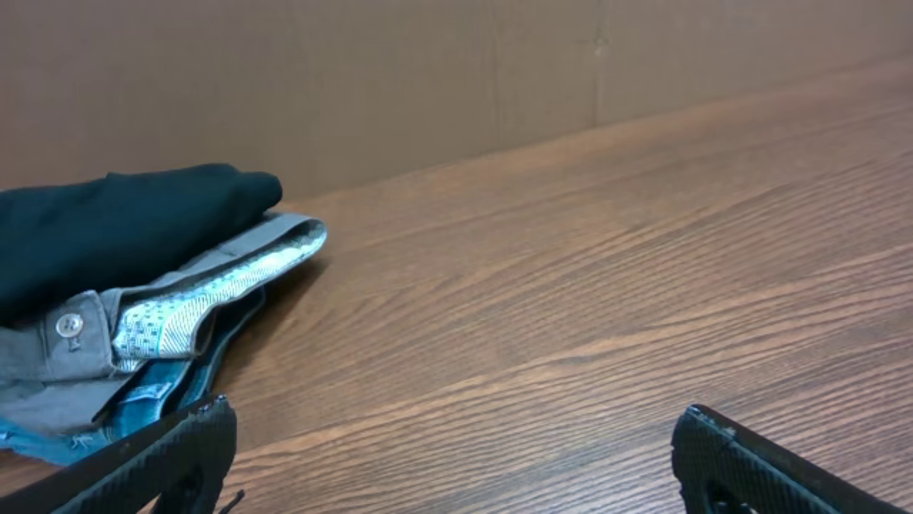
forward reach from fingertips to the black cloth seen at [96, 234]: 20.6 cm
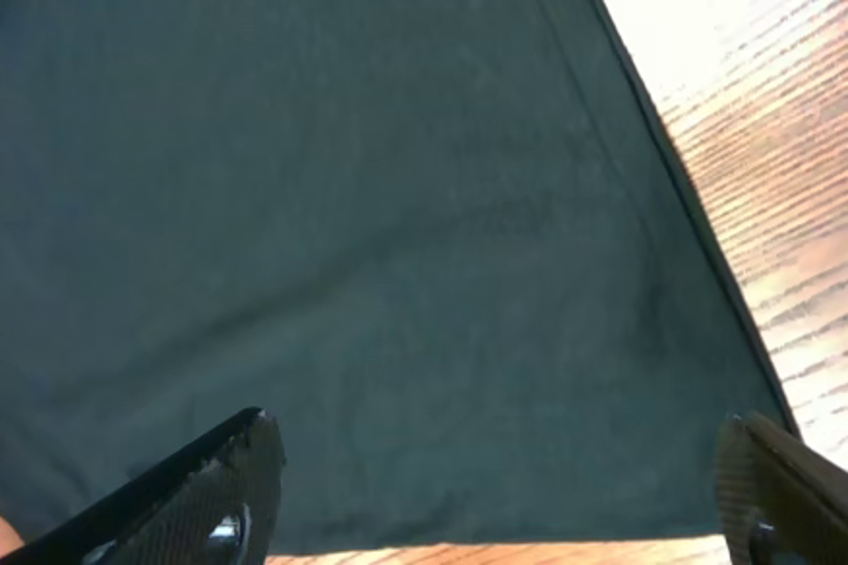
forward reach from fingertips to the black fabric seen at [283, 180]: 19.8 cm
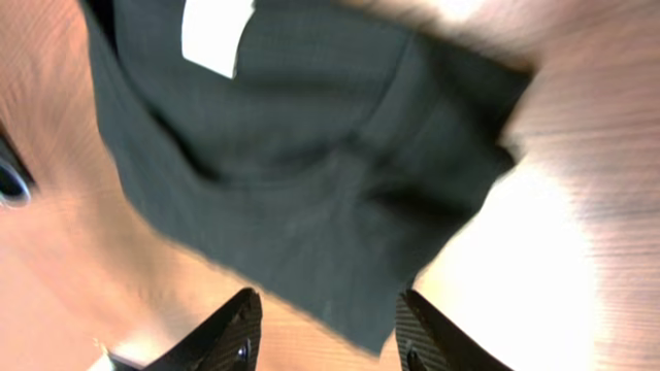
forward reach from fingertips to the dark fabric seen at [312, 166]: 11.5 cm
